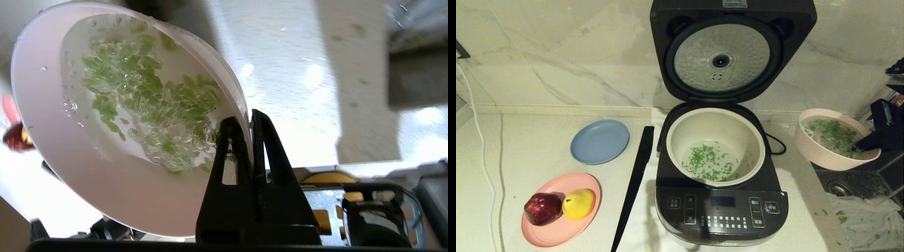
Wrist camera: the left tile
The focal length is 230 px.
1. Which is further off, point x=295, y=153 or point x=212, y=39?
Probably point x=295, y=153.
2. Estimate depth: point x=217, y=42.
Point x=217, y=42 sits about 32.9 centimetres away.
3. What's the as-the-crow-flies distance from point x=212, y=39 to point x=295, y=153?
About 22.8 centimetres.
